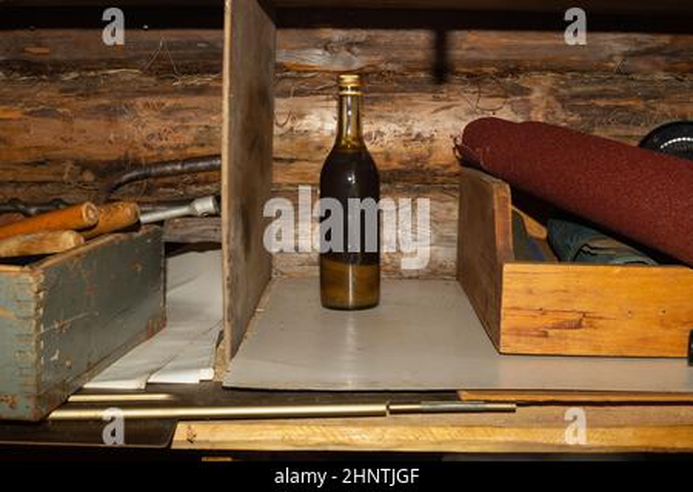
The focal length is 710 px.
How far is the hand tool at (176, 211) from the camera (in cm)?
111.0
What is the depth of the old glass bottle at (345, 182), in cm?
118.8
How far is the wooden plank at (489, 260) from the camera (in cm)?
106.2
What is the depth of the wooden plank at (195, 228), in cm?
140.4
